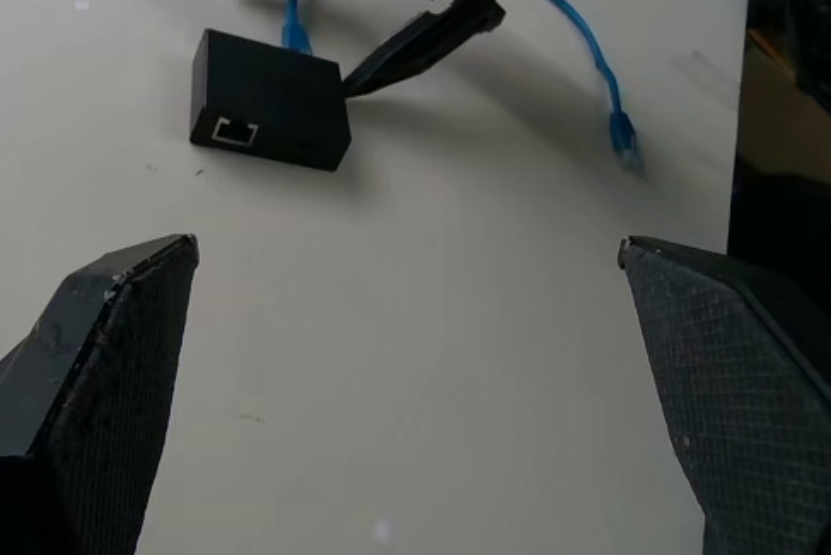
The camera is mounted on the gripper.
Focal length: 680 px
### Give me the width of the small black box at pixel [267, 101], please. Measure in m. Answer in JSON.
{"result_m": 0.059}

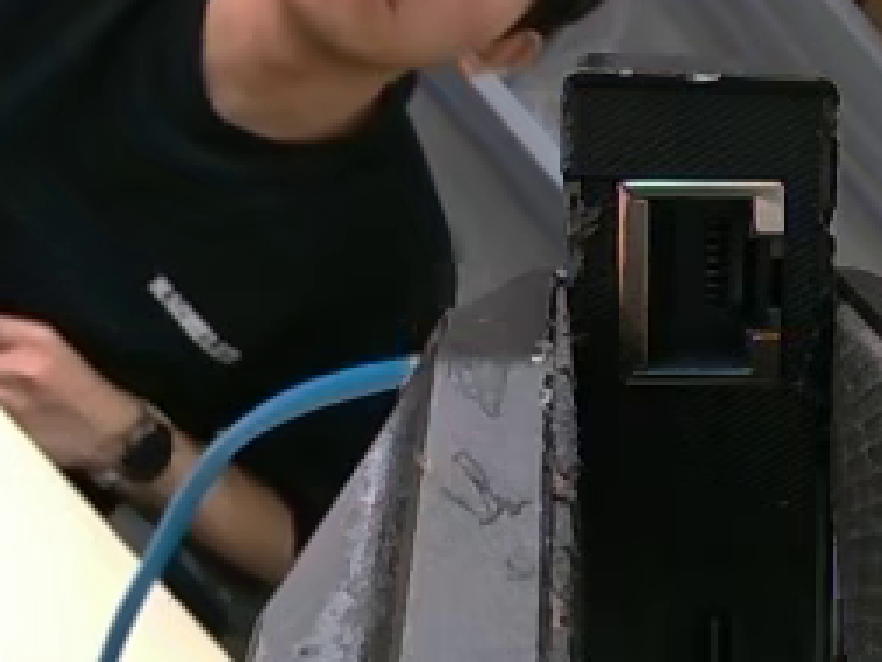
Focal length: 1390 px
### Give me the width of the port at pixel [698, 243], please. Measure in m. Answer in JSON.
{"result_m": 0.012}

